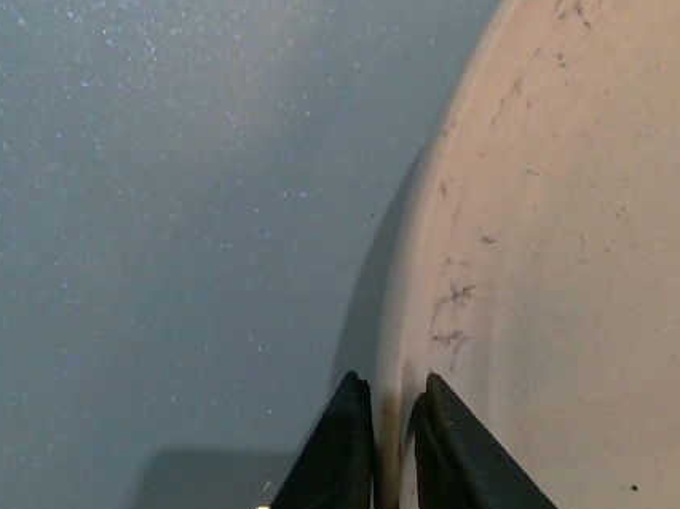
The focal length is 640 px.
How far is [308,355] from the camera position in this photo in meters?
0.123

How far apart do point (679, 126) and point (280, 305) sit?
0.085 m

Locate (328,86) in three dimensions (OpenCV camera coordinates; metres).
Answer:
(-0.002, -0.032, 0.123)

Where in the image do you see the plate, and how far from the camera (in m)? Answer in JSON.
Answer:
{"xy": [623, 270], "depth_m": 0.119}

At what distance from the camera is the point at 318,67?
0.123m

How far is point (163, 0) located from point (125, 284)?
0.172 ft

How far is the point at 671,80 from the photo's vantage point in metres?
0.123

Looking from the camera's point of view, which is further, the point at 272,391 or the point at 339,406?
the point at 272,391

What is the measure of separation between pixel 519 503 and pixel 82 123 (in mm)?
94

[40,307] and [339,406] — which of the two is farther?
[40,307]

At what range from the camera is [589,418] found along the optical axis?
0.118 m

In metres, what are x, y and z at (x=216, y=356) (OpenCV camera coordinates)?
(-0.023, 0.019, 0.120)

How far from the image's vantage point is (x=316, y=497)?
7.2 centimetres

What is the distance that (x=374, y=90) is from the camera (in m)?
0.125

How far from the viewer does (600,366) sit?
0.118m

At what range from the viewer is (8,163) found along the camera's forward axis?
0.111 meters

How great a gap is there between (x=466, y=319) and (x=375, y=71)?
51mm
